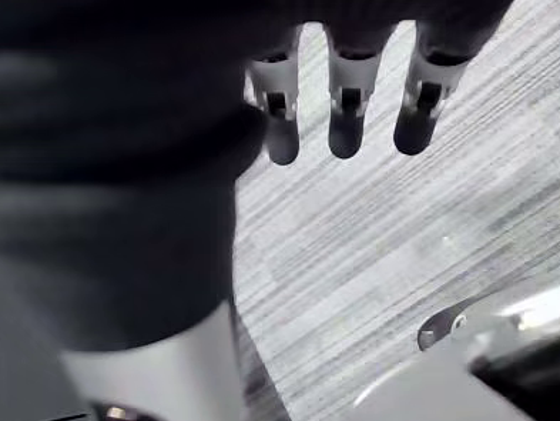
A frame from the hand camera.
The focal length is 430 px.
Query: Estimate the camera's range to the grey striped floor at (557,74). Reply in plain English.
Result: That's 0.547 m.
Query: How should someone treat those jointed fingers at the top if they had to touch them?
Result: Gently, without forcing the joints
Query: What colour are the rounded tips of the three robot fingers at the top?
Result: The fingertips are black.
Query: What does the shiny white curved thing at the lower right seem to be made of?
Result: Smooth, glossy plastic or painted metal
